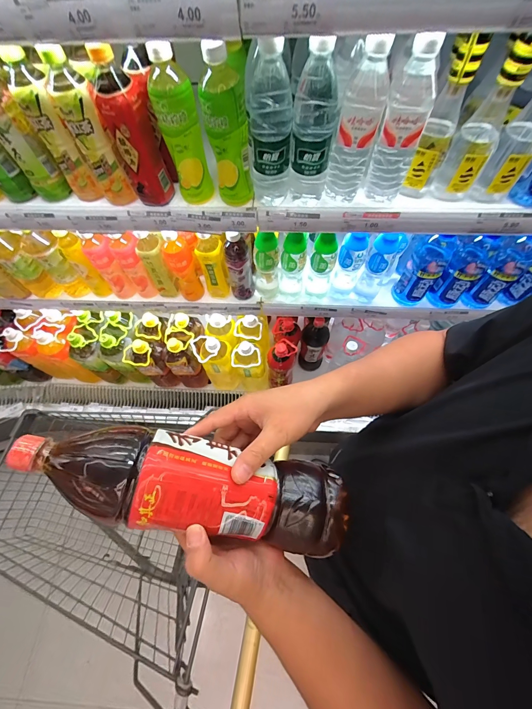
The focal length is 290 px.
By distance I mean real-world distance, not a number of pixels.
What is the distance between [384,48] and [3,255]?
0.89 meters

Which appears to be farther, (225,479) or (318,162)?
(318,162)

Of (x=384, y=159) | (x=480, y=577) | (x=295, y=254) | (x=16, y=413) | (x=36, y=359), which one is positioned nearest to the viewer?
(x=480, y=577)

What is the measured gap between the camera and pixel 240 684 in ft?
1.46

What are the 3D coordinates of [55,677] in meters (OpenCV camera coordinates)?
(-0.805, 1.239, 1.126)

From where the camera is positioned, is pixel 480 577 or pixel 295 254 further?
pixel 295 254

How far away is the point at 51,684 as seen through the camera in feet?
3.70

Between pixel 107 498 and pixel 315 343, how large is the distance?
83.7 cm

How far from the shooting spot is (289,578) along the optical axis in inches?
11.95

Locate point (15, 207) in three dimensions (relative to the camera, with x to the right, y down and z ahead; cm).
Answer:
(-49.2, -29.0, 57.8)

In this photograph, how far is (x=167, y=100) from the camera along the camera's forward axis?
41.5cm

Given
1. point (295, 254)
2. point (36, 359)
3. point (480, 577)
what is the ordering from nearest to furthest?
point (480, 577) < point (295, 254) < point (36, 359)

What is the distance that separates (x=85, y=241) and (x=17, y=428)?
0.62 meters

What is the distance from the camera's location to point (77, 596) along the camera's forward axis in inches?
27.95

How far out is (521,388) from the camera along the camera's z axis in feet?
0.79

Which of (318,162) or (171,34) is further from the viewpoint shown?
(318,162)

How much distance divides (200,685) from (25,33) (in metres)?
1.88

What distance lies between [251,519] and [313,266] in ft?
1.91

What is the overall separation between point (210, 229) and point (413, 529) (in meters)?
0.57

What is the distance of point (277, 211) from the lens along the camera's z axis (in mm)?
548

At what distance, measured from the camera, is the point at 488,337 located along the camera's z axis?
0.32 meters

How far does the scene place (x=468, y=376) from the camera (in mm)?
320

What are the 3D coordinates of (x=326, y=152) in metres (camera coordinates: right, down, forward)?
(0.097, -0.323, 0.469)
